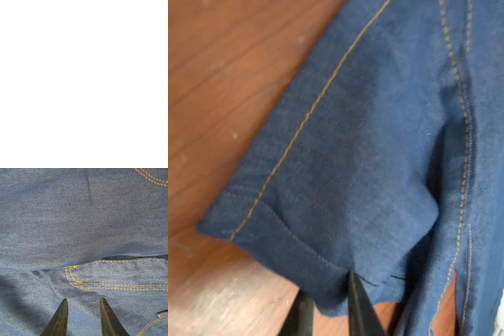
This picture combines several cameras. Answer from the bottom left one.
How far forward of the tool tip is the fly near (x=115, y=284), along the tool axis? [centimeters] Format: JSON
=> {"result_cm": 4.8}
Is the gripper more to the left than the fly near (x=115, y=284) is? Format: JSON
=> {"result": true}
